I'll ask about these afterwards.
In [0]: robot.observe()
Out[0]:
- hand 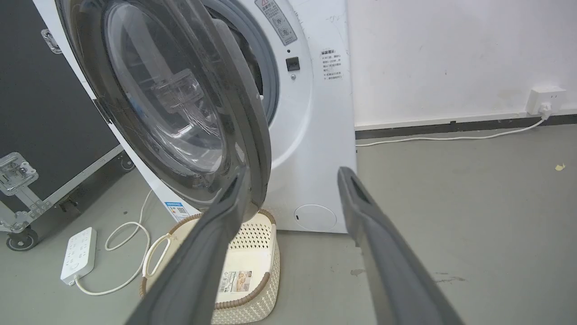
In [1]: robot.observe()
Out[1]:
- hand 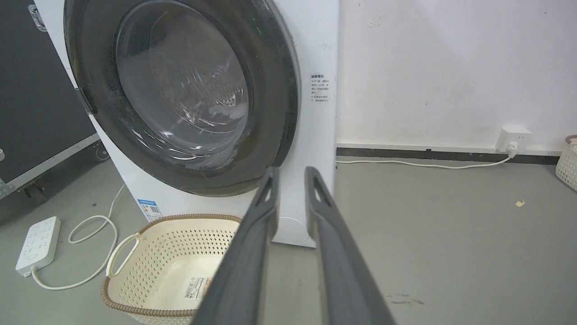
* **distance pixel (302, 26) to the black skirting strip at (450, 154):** 90.6 cm
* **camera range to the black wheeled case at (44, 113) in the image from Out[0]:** 86.9 cm
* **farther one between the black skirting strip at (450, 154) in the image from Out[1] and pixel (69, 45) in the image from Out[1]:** the black skirting strip at (450, 154) in the image from Out[1]
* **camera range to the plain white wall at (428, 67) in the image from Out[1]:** 78.0 cm
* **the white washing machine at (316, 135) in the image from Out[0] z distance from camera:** 44.0 cm
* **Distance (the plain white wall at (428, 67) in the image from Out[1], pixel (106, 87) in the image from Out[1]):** 97.2 cm
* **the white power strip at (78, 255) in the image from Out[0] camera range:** 76.2 cm
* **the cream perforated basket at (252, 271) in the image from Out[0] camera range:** 59.6 cm
